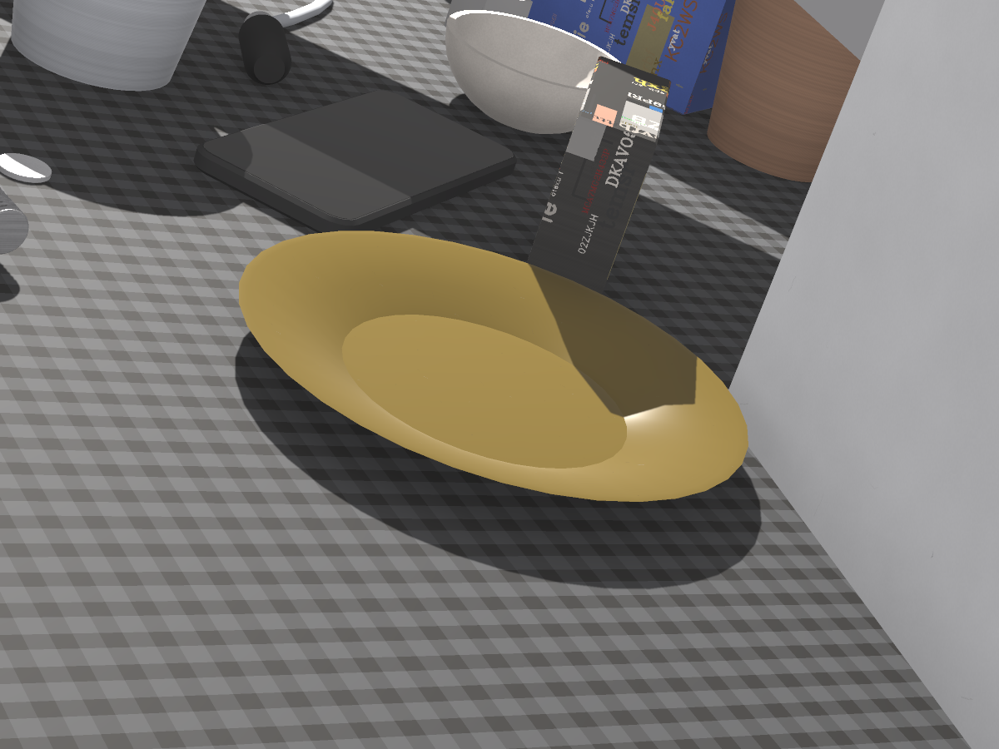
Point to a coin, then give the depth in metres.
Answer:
[24,168], 0.786 metres

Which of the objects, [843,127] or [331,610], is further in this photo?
[843,127]

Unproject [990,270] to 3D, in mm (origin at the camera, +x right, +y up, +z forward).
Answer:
(139, 30, 665)

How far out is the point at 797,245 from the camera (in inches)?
30.02

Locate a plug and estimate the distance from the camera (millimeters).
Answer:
(264, 48), 926 millimeters

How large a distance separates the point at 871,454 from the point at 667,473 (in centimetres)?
6.2

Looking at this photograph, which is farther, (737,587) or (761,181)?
(761,181)

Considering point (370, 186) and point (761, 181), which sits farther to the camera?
point (761, 181)

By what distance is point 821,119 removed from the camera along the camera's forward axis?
102.5cm

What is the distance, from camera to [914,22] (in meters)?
0.717

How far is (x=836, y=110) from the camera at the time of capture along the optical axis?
102.5cm

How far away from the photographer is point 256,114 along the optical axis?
906mm

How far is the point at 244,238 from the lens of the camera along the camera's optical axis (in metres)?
0.797

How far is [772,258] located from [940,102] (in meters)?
0.249

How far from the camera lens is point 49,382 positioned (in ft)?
2.180

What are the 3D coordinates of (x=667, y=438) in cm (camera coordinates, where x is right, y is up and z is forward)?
(5.3, -2.0, 73.7)

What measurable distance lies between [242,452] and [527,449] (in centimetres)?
9.5

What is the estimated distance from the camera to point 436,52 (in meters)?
1.045

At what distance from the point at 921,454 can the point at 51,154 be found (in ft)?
1.054
